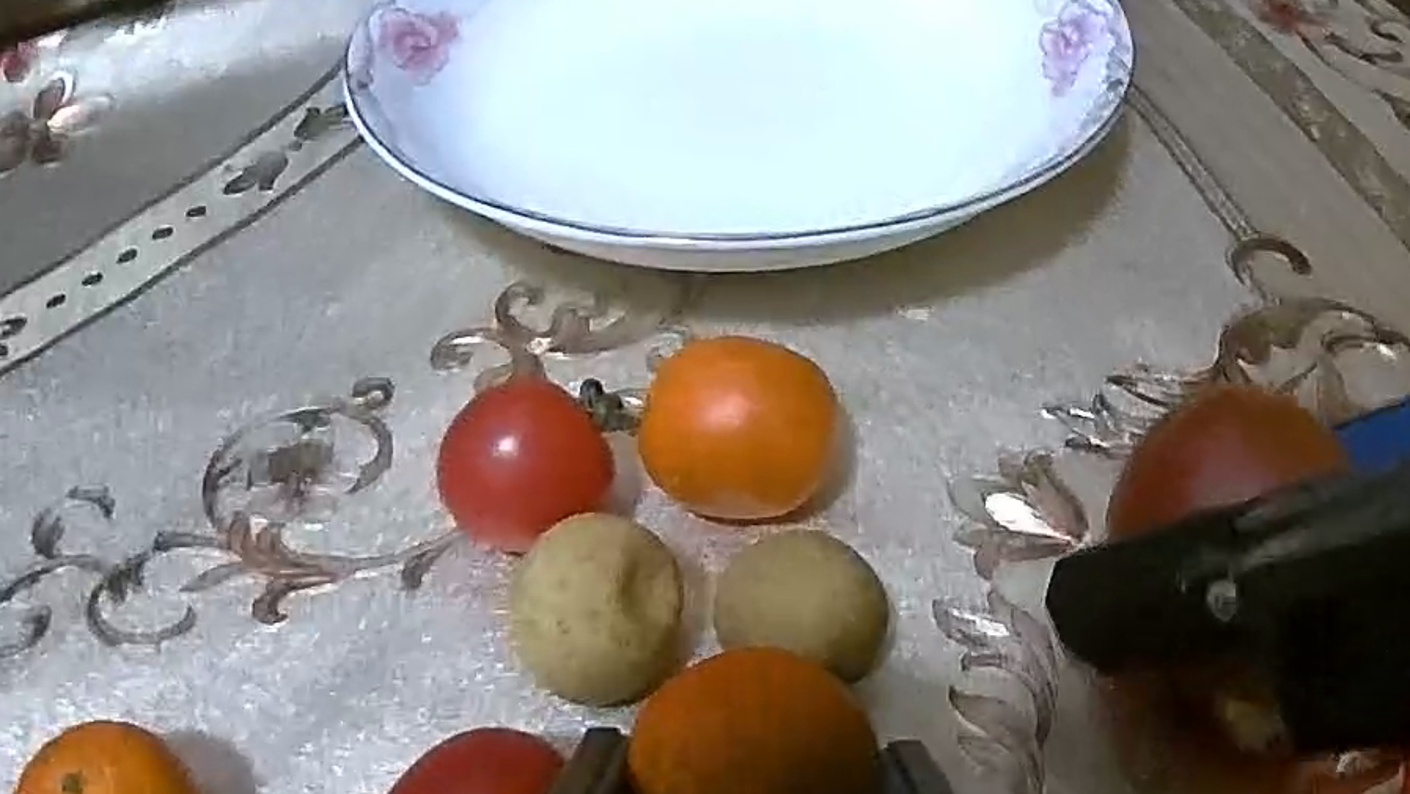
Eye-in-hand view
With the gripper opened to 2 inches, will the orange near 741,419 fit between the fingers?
yes
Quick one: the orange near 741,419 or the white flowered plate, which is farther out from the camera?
white flowered plate
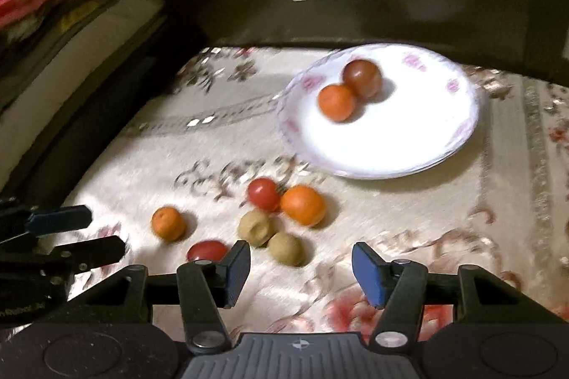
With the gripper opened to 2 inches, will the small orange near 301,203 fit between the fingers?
yes
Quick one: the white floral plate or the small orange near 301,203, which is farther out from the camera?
white floral plate
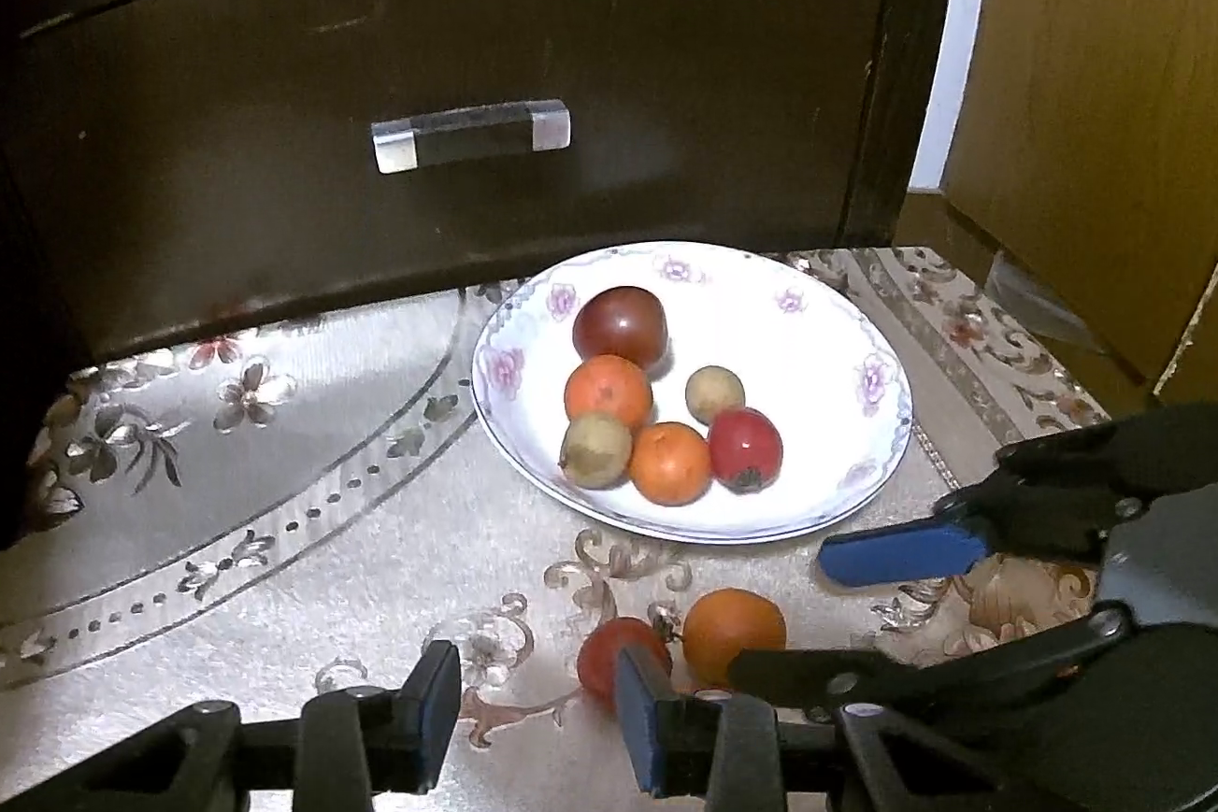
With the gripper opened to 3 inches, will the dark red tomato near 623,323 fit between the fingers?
yes
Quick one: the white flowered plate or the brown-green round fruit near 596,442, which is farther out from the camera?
white flowered plate
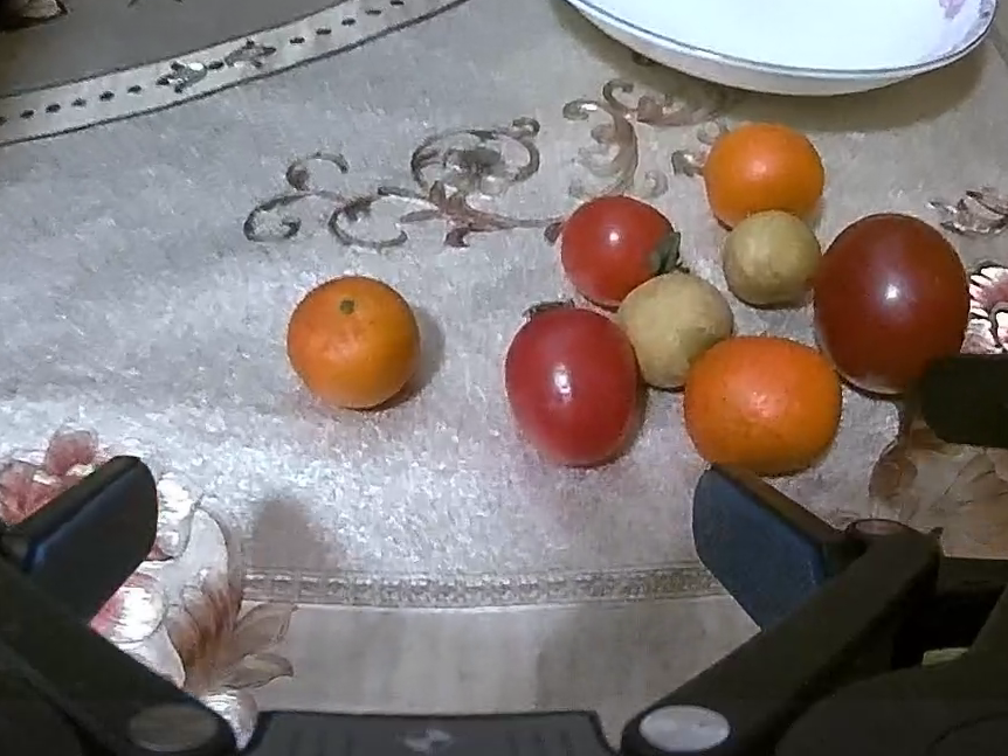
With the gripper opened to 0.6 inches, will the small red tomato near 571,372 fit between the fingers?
no
